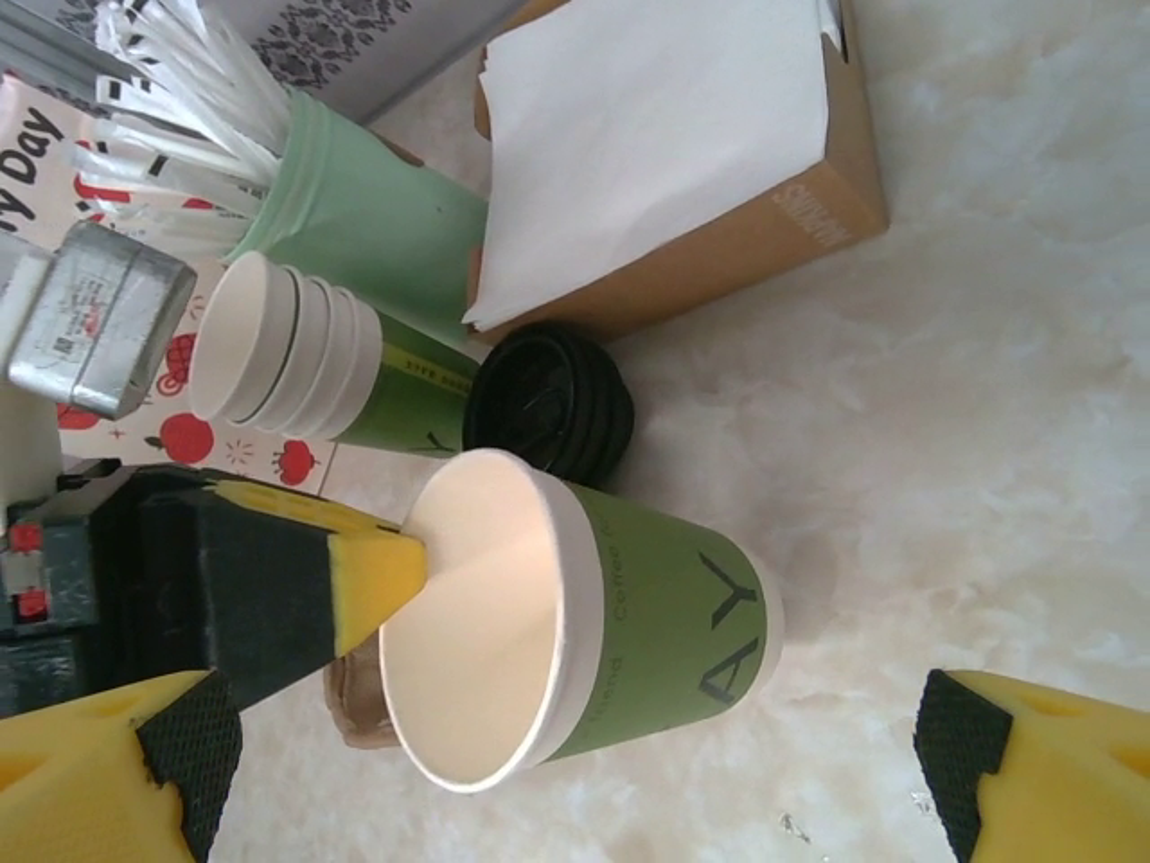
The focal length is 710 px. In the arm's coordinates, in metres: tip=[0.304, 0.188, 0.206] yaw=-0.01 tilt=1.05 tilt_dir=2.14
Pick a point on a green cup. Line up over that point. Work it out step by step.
Green cup: at (581, 621)
Spot straight below the gripper: (1000, 702)
Error right in the picture ≈ -0.044 m
Error up in the picture ≈ 0.019 m
Picture right, in the arm's axes = (cos(yaw), sin(yaw)) = (cos(-0.01), sin(-0.01)) = (1.000, -0.010)
Picture up, in the arm's axes = (-sin(yaw), cos(yaw)) = (0.010, 1.000)
Move = error right * picture right + error up * picture up = -0.044 * (1.000, -0.010) + 0.019 * (0.010, 1.000) = (-0.044, 0.019) m
New position = tip + move = (0.304, 0.188) + (-0.044, 0.019) = (0.260, 0.207) m
Length of the move = sqrt((-0.044)^2 + 0.019^2) = 0.048 m
Lined up before moving (within 0.02 m)? 0.048 >= 0.02, so no
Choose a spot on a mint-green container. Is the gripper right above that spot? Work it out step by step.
Mint-green container: at (365, 220)
Spot straight below the gripper: (1000, 702)
Error right in the picture ≈ -0.240 m
Error up in the picture ≈ 0.254 m
Picture right, in the arm's axes = (cos(yaw), sin(yaw)) = (cos(-0.01), sin(-0.01)) = (1.000, -0.010)
Picture up, in the arm's axes = (-sin(yaw), cos(yaw)) = (0.010, 1.000)
Move = error right * picture right + error up * picture up = -0.240 * (1.000, -0.010) + 0.254 * (0.010, 1.000) = (-0.237, 0.256) m
New position = tip + move = (0.304, 0.188) + (-0.237, 0.256) = (0.067, 0.444) m
Length of the move = sqrt((-0.237)^2 + 0.256^2) = 0.349 m
Lined up (within 0.02 m)? 0.349 >= 0.02, so no
